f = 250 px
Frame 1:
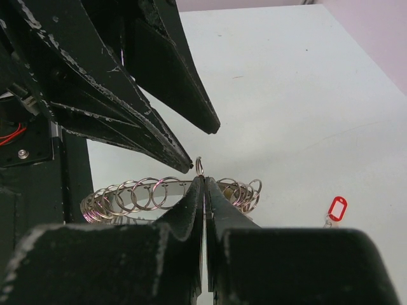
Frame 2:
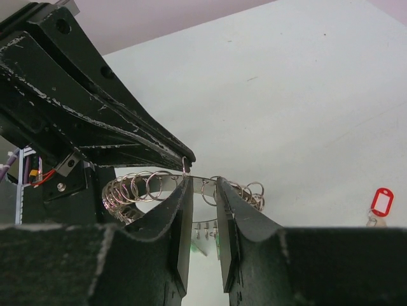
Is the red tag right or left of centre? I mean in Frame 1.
Right
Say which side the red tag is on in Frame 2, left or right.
Right
